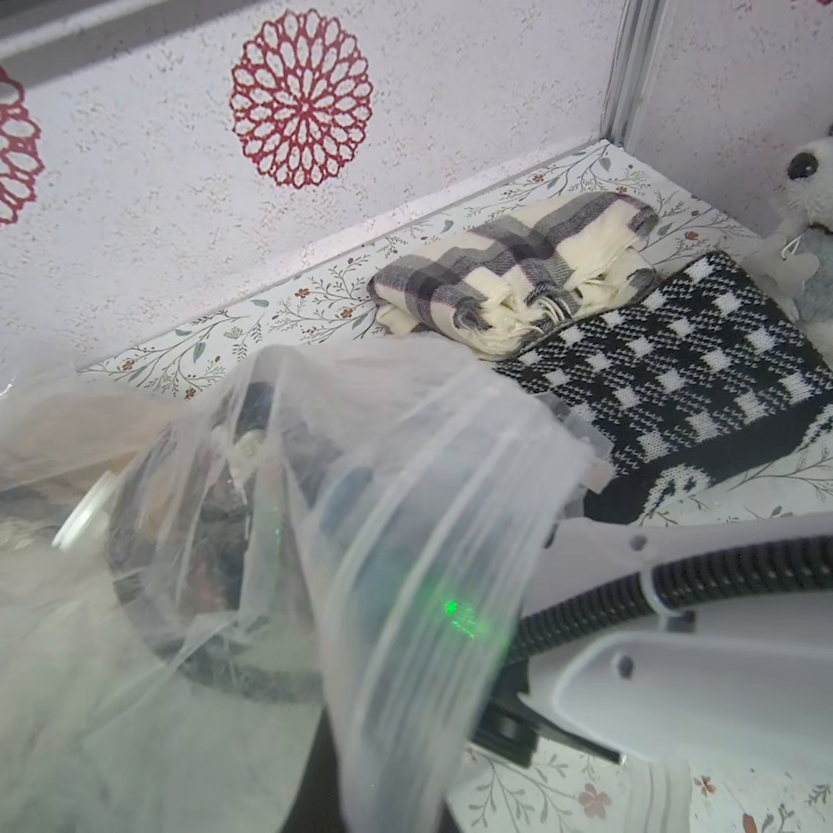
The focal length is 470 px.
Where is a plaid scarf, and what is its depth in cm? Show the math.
Pixel: (519, 275)
Endpoints: (390, 330), (654, 227)
Size in pixels = sqrt((654 - 390)**2 + (330 - 227)**2) = 283 px
Actual size ~ 28.0 cm
Depth = focal length * actual size / size in pixels = 470 * 28.0 / 283 = 46.5 cm
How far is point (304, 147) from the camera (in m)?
0.558
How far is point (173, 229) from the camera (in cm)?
55.6
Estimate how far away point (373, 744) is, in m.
0.070
